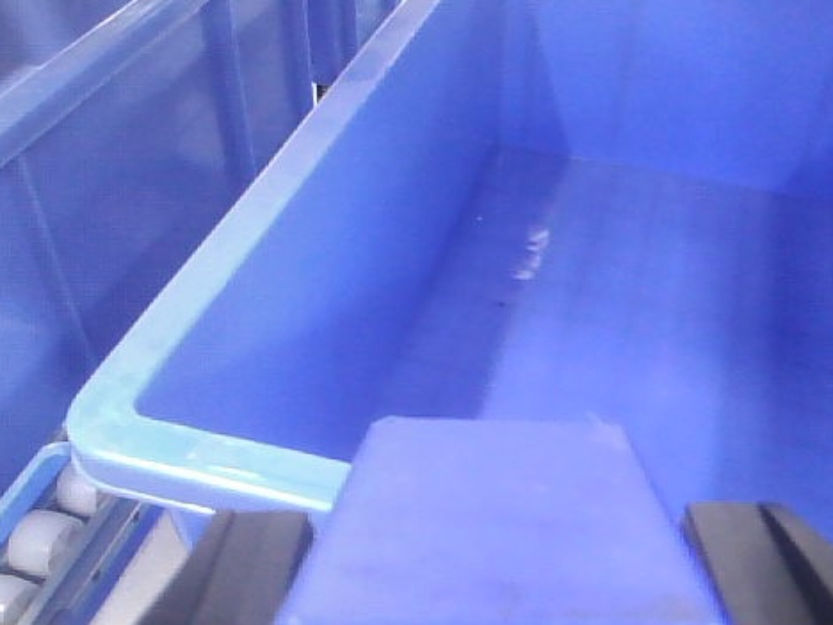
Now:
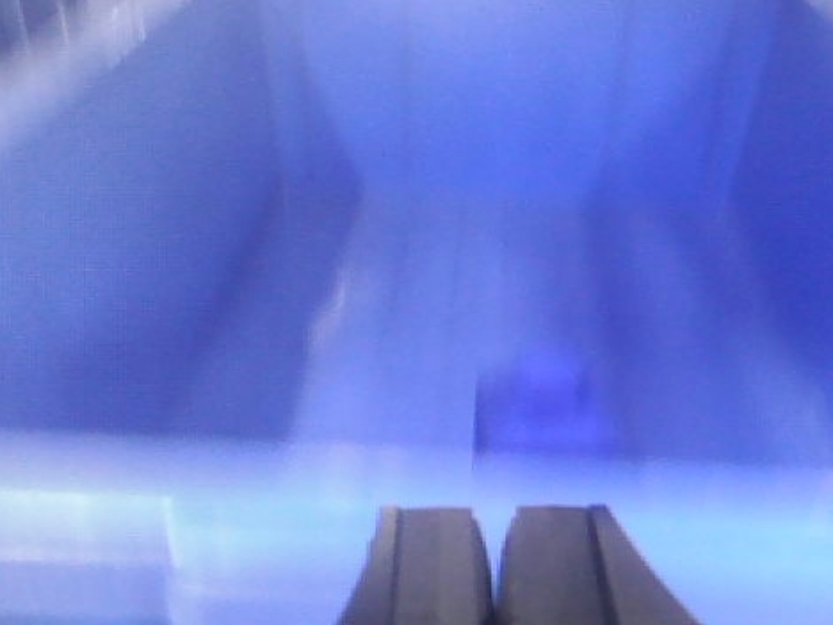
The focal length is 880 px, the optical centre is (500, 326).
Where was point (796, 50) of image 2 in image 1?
out of view
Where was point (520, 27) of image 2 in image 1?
[746, 18]
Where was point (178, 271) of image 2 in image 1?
[415, 228]
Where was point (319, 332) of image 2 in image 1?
[519, 289]
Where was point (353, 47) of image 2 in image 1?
[583, 20]
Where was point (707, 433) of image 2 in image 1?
out of view
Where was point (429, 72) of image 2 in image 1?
[650, 49]
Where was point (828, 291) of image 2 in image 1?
out of view
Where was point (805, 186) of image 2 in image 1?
out of view
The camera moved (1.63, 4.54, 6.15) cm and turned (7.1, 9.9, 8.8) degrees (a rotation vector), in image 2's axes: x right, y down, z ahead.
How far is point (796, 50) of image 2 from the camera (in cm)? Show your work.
Same point in image 1: out of view, so can't triangulate
Estimated depth ≈ 49.7 cm
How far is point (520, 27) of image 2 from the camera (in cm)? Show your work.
Same point in image 1: (746, 18)
Lens distortion: small
With the camera's turn undone = (746, 18) rotated by (-7.1, -9.9, -8.8) degrees = (544, 122)
Shift in y = 122 − 27 = 95 px
Pixels from centre = 122 − 326 = -204 px
Depth = (focal length × move down − pixels from centre × move ahead) ÷ shift = (880 × 4.54 − (-204) × 6.15) ÷ 95 = (3995.2 − (-1254.6)) ÷ 95 = 5249.8 ÷ 95 = 55.3 cm
